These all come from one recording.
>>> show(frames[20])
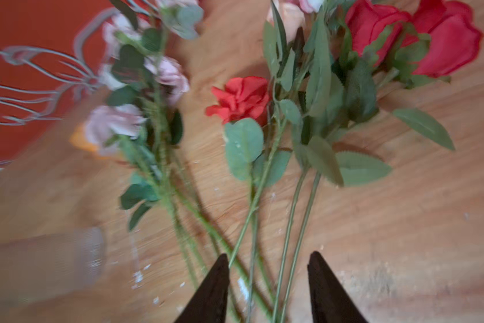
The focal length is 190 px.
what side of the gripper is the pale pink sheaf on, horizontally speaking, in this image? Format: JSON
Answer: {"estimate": "left"}
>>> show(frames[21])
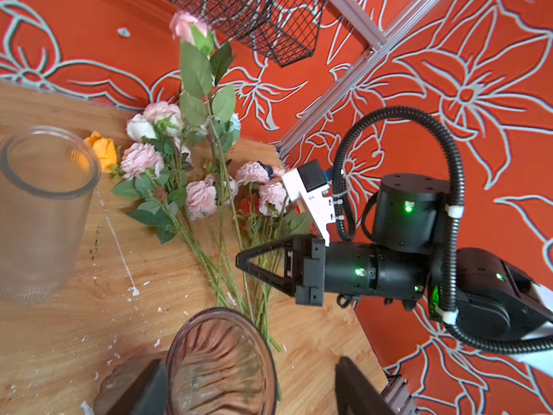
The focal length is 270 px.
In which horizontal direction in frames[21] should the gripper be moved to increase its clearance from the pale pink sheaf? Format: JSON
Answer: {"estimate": "right"}
